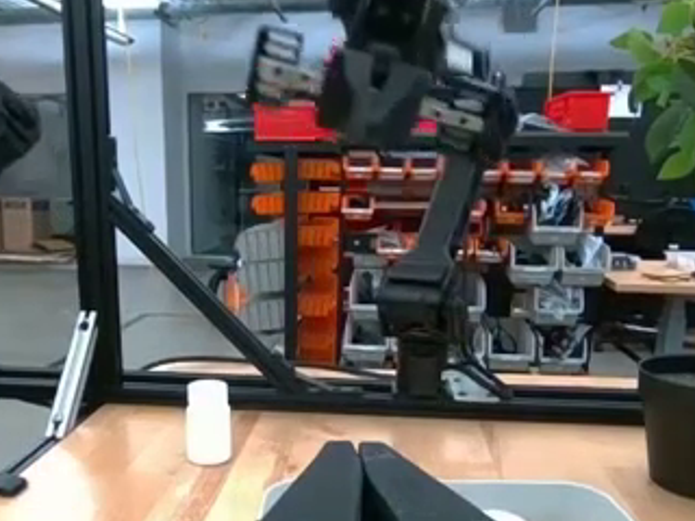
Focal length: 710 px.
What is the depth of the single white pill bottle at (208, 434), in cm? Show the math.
Physical size ≈ 7.9 cm
Edges: (208, 380), (208, 465)
Apparent size = 465 − 380 = 85 px
Distance = focal length × physical size / apparent size = 710 × 7.9 / 85 = 66.0 cm
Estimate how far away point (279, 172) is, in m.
2.751
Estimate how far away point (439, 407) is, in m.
0.769
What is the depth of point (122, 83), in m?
5.074
